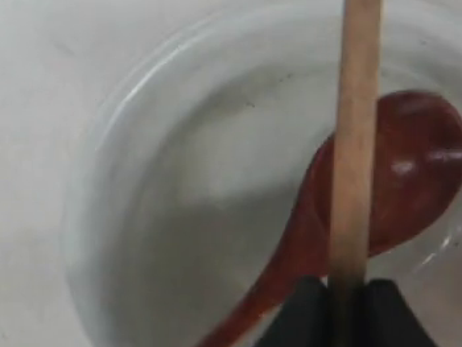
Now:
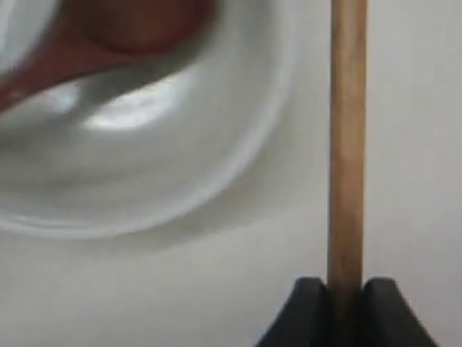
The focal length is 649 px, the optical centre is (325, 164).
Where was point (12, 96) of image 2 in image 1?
[250, 317]
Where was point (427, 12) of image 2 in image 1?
out of view
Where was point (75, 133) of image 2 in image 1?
hidden
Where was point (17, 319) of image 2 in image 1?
out of view
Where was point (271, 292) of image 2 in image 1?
out of view
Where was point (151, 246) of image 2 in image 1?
out of view
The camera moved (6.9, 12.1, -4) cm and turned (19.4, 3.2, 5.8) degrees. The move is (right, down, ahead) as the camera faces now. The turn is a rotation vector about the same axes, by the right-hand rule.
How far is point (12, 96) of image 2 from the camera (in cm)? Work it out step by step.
In image 1: (250, 317)
Lens distortion: small
Without the rotation = (250, 317) rotated by (-19.4, -3.2, -5.8) degrees = (229, 593)
Shift in y = 593 - 96 = 497 px
Pixels from centre = 593 - 164 = 429 px
Depth = (focal length · move down - pixels from centre · move ahead) / shift = (649 · 12.1 - 429 · (-4)) / 497 = (7852.9 - (-1716)) / 497 = 9568.9 / 497 = 19.3 cm
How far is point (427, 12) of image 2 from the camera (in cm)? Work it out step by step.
In image 1: out of view, so can't triangulate
Depth by eye ≈ 24.6 cm
